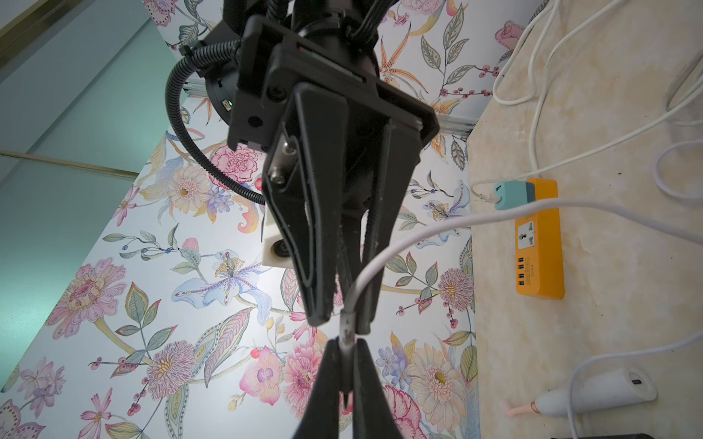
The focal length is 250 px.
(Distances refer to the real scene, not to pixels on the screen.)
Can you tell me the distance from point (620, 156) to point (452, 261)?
38.8 centimetres

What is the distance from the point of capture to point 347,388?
83 mm

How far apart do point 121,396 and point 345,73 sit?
71.7cm

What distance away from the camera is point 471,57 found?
24.41 inches

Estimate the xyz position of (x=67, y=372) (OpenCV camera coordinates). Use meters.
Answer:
(-0.579, 0.307, 0.509)

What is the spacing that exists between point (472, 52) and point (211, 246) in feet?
2.622

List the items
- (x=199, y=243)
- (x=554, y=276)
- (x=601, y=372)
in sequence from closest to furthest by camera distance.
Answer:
(x=601, y=372)
(x=554, y=276)
(x=199, y=243)

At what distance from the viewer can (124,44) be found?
1.167 m

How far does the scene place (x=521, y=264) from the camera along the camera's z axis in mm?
357

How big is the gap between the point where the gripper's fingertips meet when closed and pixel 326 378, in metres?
0.023

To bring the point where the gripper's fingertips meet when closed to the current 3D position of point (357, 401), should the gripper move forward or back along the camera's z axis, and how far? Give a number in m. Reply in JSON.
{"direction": "back", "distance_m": 0.028}

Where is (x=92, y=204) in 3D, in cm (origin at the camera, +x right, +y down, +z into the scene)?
(-81.0, -2.9, 78.0)

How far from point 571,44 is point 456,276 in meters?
0.450

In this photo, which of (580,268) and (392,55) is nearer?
(580,268)

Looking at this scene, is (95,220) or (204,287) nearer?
(204,287)

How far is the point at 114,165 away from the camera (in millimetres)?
848

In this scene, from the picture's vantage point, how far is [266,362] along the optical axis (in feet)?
1.697

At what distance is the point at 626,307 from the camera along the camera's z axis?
23.9cm

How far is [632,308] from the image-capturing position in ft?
0.764

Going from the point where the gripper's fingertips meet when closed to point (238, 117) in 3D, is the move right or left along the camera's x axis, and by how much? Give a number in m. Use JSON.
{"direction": "left", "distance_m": 0.050}

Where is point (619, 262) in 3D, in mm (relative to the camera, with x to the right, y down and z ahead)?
(277, 47, 252)

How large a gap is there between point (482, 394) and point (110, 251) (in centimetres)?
89.6

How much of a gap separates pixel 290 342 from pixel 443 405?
13.02 inches

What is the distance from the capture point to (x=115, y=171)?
83.6 cm

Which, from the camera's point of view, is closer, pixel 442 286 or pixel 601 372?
pixel 601 372

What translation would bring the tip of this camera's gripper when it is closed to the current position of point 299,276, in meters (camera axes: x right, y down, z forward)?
(-0.020, -0.027, 0.005)

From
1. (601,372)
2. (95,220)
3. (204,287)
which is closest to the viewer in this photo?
(601,372)
